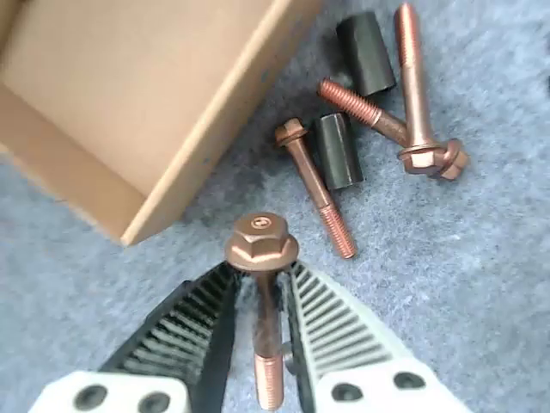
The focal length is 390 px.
Depth of the surface at (x=353, y=342) from the viewer, in m?

0.088

Depth of the surface at (x=452, y=191) from the viewer, in m?

0.189

Depth of the surface at (x=429, y=258) from the viewer, in m?

0.197

Depth of the surface at (x=57, y=58) from the viewer, in m?

0.207

Depth of the surface at (x=491, y=114) from the viewer, in m?

0.179

